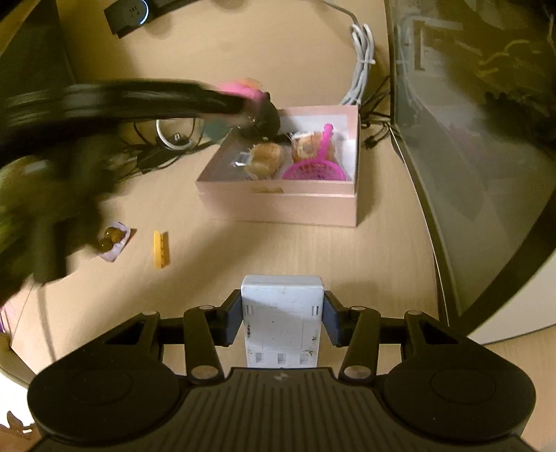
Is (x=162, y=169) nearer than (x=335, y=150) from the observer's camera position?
No

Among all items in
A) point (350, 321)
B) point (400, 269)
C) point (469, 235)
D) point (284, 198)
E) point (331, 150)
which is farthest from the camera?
point (331, 150)

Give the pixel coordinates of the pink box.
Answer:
(278, 203)

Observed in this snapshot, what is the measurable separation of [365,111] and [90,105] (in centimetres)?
44.5

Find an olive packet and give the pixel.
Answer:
(113, 239)

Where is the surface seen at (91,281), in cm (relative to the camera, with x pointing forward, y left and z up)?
(33.3, 29.9, -9.4)

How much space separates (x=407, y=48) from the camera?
249mm

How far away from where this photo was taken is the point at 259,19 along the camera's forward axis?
331 mm

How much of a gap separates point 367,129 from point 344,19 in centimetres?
21.2

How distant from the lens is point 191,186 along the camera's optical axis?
425 mm

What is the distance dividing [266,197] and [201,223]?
0.119 metres

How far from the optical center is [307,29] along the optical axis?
335mm

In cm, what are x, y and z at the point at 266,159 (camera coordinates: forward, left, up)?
(36.1, 0.8, 9.7)

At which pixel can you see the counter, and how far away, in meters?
(278, 250), 0.296 meters

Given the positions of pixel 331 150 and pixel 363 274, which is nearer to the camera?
pixel 363 274

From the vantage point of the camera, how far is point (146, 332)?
67 millimetres

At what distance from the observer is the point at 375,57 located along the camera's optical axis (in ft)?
1.130

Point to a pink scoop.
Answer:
(318,165)

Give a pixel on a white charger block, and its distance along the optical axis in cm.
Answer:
(282,321), 11.5 cm

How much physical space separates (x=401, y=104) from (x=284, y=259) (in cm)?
28.8

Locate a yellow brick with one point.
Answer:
(161, 249)

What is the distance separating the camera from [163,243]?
33.9cm

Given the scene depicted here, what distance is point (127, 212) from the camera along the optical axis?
0.431 meters
